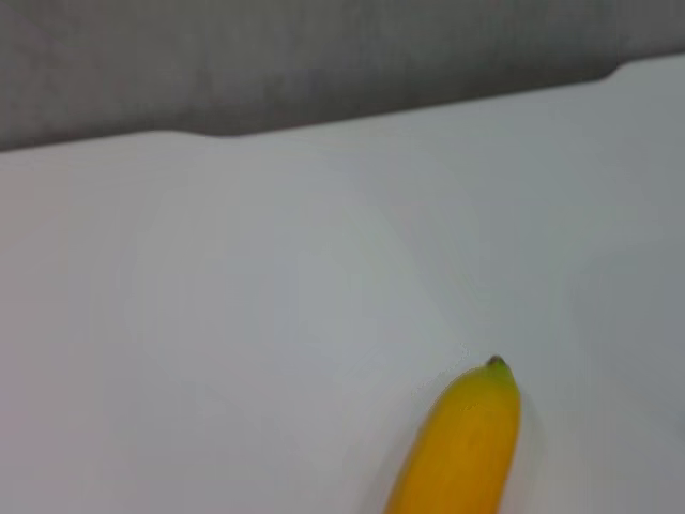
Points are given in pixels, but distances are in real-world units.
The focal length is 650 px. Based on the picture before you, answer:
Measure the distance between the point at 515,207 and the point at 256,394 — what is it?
191 mm

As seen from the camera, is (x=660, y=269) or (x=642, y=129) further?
(x=642, y=129)

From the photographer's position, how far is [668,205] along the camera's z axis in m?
0.403

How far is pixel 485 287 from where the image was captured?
349 millimetres

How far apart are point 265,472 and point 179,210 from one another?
0.164 metres

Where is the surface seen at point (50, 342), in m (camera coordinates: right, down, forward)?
(-0.138, 0.040, 0.319)

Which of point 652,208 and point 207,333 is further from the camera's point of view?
point 652,208

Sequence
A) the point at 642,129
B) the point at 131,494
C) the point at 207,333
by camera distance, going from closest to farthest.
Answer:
1. the point at 131,494
2. the point at 207,333
3. the point at 642,129

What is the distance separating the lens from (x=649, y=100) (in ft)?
1.555

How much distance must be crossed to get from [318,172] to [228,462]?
185mm

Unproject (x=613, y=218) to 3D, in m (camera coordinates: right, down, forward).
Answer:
(0.164, -0.024, 0.389)

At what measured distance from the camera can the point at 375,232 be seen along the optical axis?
369 millimetres

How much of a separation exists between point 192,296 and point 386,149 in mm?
159

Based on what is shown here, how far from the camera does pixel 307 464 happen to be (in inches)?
11.19

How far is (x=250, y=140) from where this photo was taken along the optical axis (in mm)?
414

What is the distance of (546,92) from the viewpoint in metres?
0.463

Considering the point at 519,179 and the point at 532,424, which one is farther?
the point at 519,179

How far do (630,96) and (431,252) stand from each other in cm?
22.3

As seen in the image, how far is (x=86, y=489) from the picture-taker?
27.3cm

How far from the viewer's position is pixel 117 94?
0.410m

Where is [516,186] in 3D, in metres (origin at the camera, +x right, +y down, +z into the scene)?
(0.110, -0.045, 0.400)

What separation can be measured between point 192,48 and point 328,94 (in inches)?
3.94

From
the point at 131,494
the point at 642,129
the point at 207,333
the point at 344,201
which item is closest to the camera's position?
the point at 131,494
